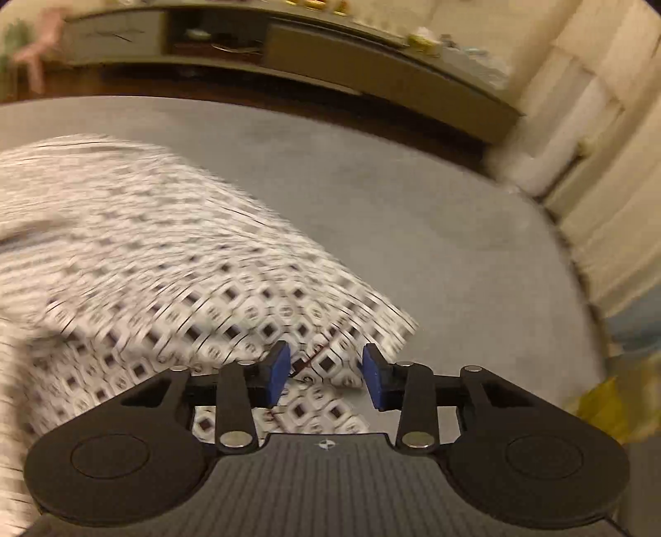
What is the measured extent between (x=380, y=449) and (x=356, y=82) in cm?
138.8

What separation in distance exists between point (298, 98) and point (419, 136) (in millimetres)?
602

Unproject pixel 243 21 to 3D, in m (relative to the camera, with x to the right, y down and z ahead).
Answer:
(-0.397, -1.172, 0.997)

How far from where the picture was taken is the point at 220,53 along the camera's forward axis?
108.4cm

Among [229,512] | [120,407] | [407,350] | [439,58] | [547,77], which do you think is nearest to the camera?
[229,512]

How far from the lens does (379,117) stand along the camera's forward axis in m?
1.283

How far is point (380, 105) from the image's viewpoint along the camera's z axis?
1231 mm

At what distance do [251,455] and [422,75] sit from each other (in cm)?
142.4

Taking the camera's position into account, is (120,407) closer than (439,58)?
Yes

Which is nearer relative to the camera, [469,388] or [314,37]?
[469,388]

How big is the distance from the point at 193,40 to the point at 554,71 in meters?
1.702

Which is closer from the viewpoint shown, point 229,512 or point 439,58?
point 229,512

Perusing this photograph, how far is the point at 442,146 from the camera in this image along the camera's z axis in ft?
4.455

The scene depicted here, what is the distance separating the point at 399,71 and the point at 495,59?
2.100 ft

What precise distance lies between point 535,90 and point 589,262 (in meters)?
0.841

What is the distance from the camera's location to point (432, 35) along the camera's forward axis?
112.3 cm

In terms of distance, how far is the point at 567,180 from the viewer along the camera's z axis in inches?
47.31

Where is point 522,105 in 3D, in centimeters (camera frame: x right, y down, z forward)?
(91.6, -83.4, 109.7)

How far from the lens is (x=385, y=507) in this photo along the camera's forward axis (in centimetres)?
4.2

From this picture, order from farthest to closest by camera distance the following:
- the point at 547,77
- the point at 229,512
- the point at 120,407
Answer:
the point at 547,77 > the point at 120,407 > the point at 229,512

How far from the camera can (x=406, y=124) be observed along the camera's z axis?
1298 millimetres

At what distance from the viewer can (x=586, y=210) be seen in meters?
1.093

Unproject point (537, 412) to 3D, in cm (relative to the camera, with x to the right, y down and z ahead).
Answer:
(5.1, 3.3, 5.9)
